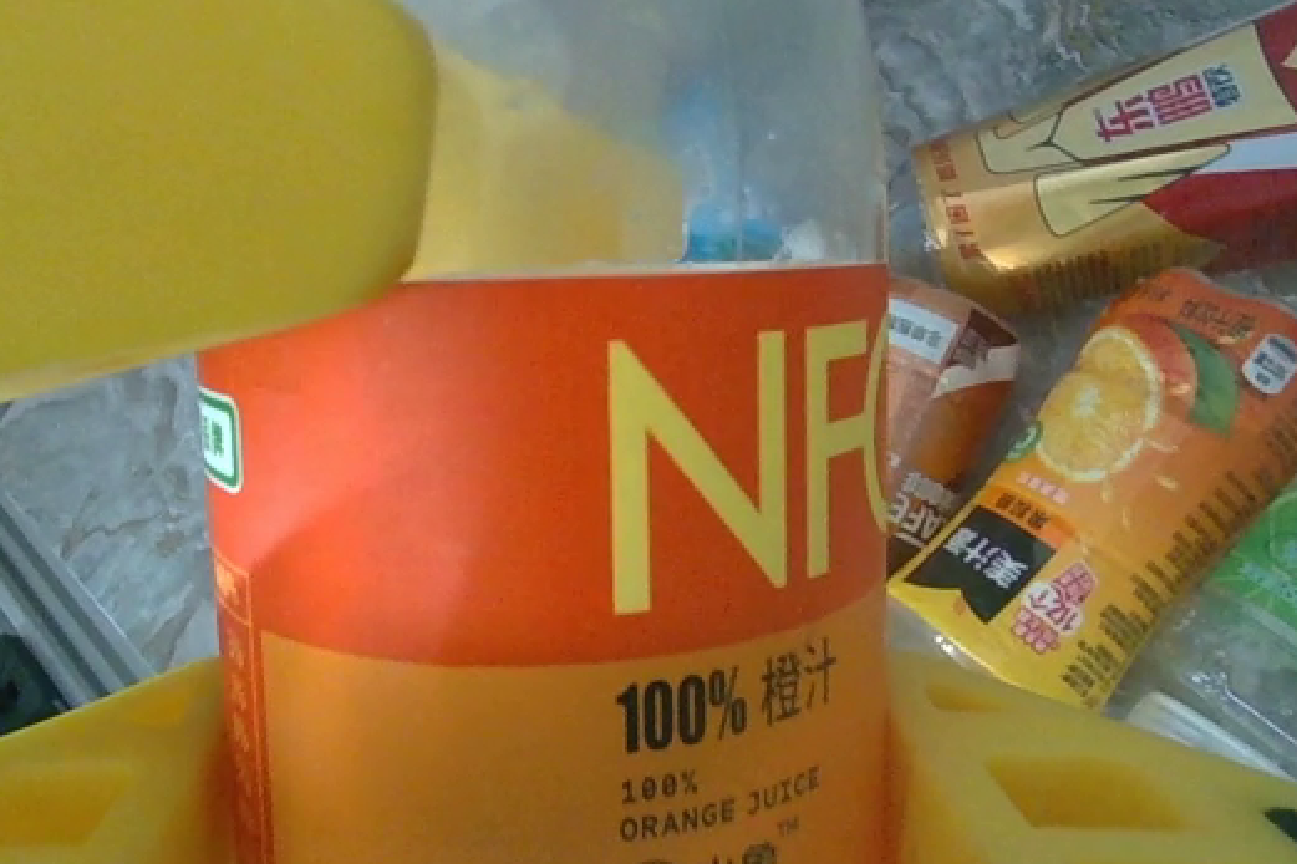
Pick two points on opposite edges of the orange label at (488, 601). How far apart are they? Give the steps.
Real size ≈ 4.7 cm
Endpoints: (222, 601), (882, 601)
Size in the image = 882 − 222 = 660 px
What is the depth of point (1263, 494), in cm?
25.1
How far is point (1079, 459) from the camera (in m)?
0.26
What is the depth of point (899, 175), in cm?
33.3
